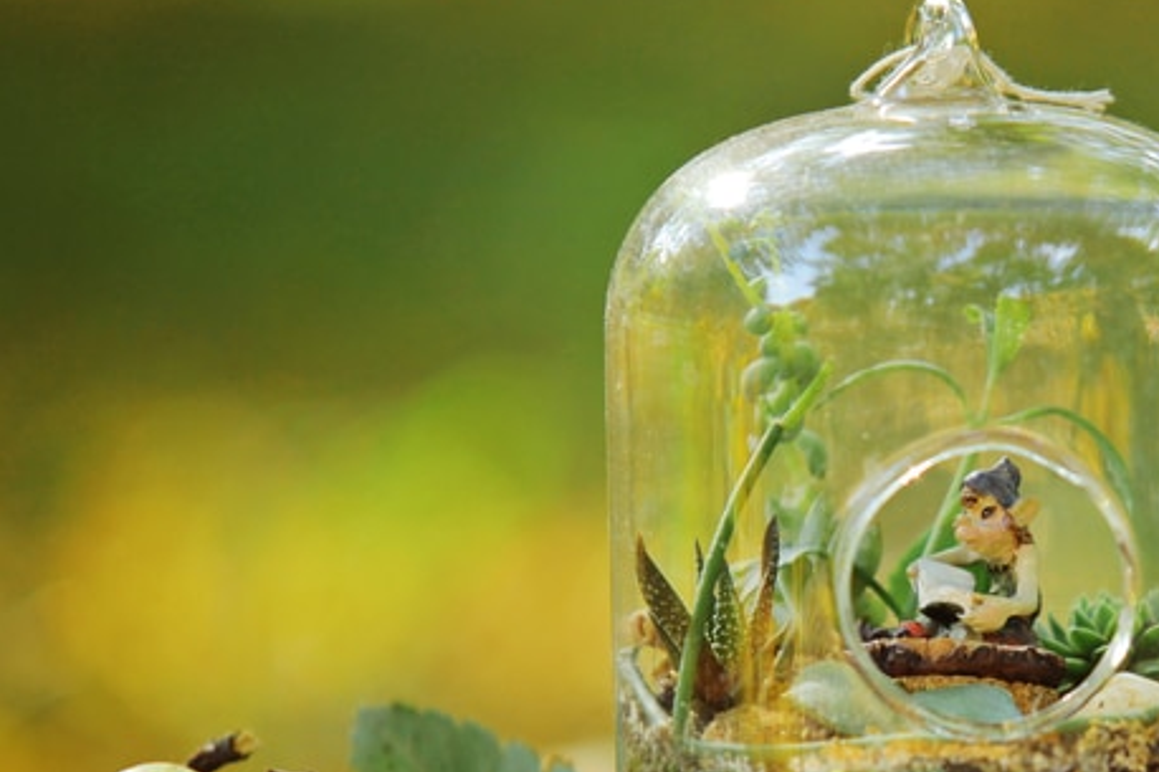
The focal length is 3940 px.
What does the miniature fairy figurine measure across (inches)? ~0.8 in
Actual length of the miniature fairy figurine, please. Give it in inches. ~1.1 in
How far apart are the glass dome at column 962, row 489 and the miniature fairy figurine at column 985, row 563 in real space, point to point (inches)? ~0.5 in
